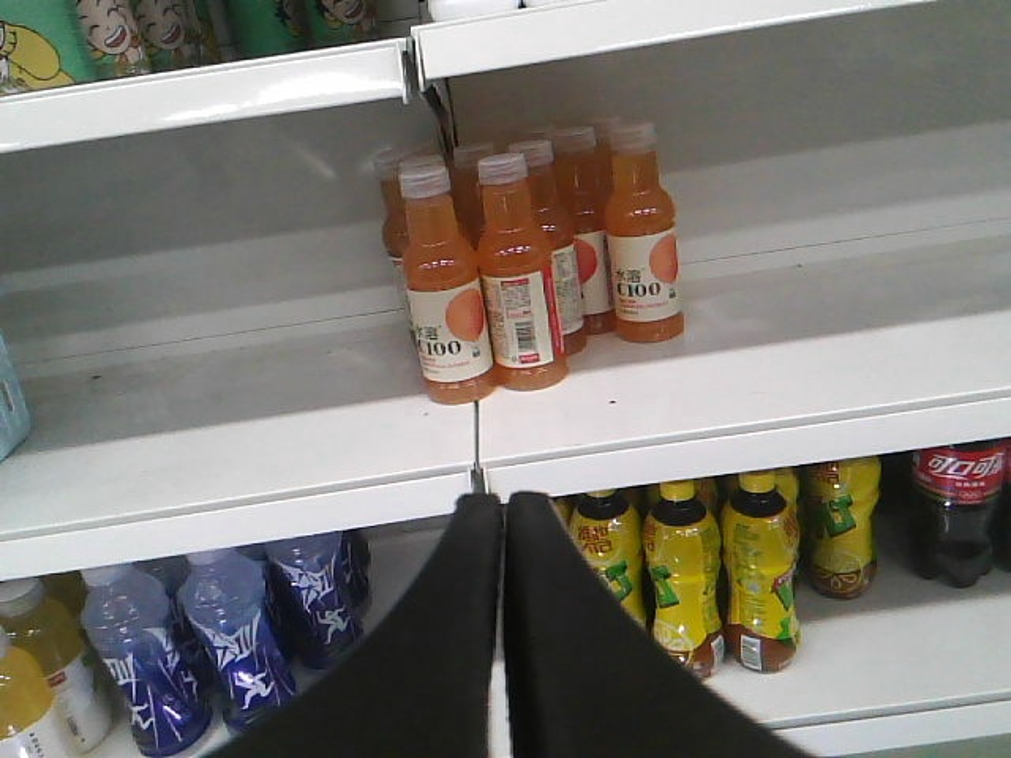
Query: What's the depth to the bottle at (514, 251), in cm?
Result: 63.5
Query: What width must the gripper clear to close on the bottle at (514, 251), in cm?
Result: 5.7
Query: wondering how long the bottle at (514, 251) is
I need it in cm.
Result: 19.7
